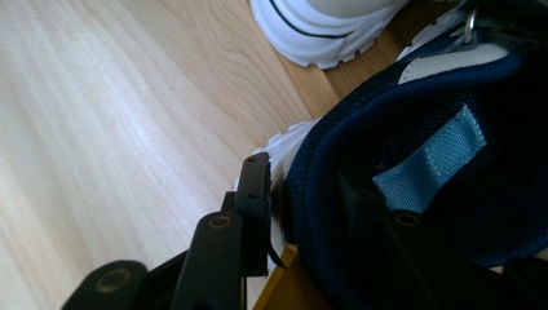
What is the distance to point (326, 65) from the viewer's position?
0.18 m

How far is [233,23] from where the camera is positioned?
0.20 metres

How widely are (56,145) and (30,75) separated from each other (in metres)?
0.05

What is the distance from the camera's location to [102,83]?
192 millimetres

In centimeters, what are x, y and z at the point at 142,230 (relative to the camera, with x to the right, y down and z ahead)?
(-8.9, 5.2, 19.0)

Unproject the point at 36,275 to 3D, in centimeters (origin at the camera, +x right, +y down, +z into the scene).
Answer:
(-15.8, 8.1, 18.7)

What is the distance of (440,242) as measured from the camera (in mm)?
61

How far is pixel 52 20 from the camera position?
0.628 feet

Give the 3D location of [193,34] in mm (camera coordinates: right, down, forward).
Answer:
(-56, -84, 194)

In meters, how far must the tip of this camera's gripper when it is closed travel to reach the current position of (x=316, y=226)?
0.04

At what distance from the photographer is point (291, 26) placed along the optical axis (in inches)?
6.21

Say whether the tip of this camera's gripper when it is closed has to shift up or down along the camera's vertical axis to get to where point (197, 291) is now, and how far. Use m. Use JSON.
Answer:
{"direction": "down", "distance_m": 0.018}

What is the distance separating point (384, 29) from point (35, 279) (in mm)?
294

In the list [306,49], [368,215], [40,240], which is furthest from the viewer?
[40,240]

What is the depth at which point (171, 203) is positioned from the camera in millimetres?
191

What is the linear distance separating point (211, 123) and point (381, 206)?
14.4 centimetres

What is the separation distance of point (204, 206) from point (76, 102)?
113 mm

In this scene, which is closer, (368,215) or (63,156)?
(368,215)

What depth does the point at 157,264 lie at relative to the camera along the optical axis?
189 mm

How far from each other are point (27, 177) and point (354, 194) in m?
0.22

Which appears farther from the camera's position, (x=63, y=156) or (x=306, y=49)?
(x=63, y=156)

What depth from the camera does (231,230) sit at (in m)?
0.07

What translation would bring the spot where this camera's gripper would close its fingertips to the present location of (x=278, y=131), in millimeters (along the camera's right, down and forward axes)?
(-5, -23, 82)

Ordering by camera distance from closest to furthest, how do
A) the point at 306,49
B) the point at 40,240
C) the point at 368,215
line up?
the point at 368,215, the point at 306,49, the point at 40,240

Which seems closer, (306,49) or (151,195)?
(306,49)

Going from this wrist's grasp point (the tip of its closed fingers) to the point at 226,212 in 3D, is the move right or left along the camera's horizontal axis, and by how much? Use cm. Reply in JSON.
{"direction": "left", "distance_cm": 2.1}

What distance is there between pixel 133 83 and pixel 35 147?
79 millimetres
